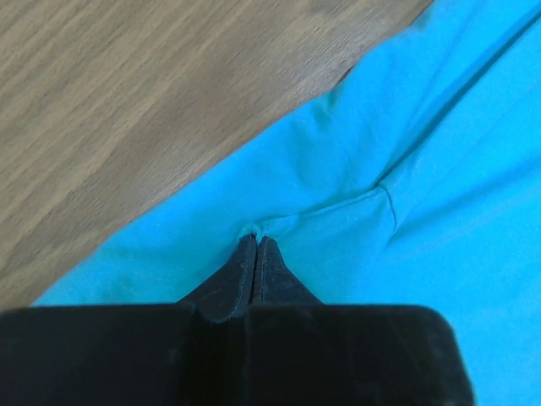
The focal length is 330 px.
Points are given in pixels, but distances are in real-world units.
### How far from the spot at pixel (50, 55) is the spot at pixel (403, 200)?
17.3 centimeters

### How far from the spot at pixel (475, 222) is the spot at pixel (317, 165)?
8.5 centimeters

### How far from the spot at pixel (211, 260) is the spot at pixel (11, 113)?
11.1 centimeters

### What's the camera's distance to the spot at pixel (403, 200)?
15.7 centimeters

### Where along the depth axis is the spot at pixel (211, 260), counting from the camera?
15.6 centimeters

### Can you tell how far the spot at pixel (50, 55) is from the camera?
14.4 centimeters

